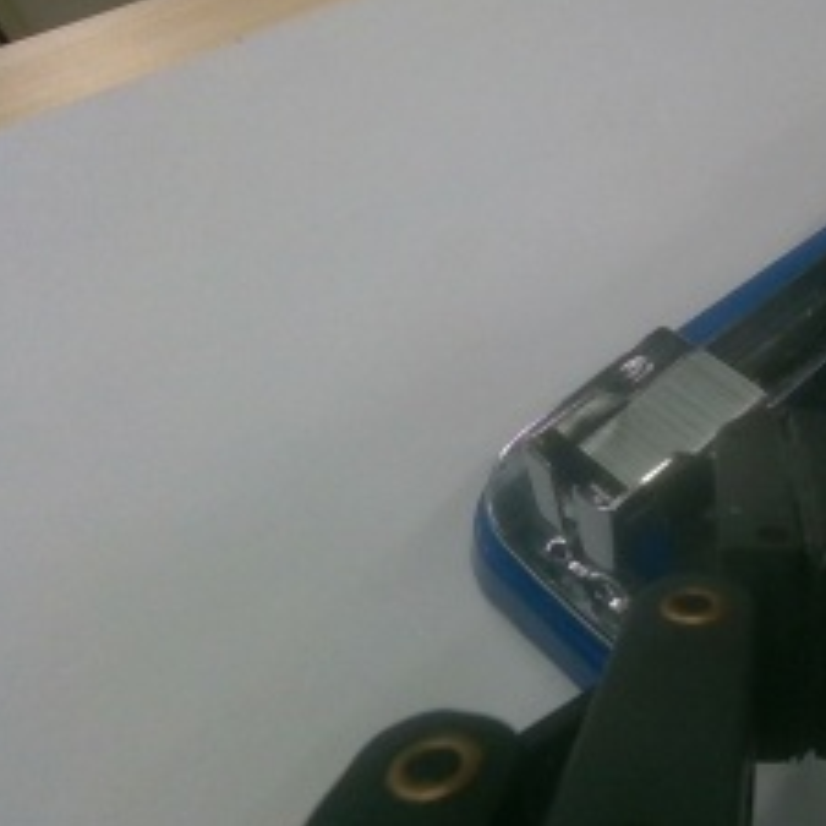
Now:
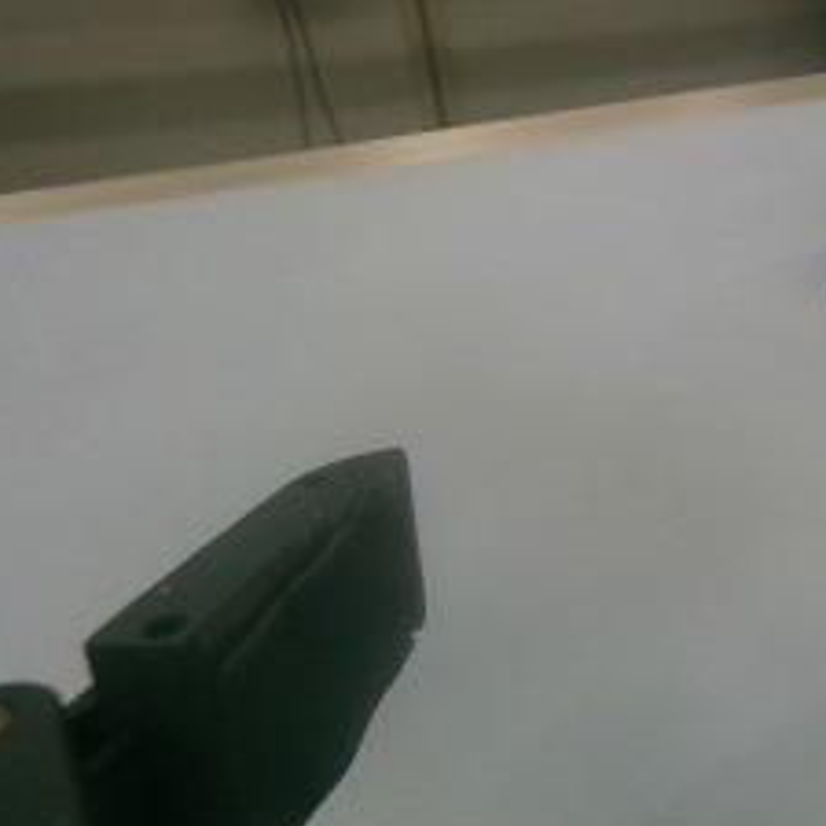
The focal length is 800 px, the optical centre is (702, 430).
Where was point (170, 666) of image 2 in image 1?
on the gripper
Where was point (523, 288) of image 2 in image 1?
out of view
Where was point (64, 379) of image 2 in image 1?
out of view
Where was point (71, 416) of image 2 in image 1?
out of view
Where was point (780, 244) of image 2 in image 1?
[355, 405]
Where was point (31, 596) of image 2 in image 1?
out of view
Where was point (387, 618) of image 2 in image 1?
on the gripper
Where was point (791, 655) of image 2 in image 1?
out of view
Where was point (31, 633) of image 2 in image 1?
out of view
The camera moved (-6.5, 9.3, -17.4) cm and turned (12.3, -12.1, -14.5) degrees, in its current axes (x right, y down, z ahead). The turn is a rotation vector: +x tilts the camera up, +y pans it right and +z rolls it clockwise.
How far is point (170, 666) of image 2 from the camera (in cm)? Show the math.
In image 1: it moves with the camera, so can't triangulate
Estimated depth ≈ 5.7 cm
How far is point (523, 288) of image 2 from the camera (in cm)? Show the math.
In image 1: out of view, so can't triangulate
Estimated depth ≈ 29.8 cm
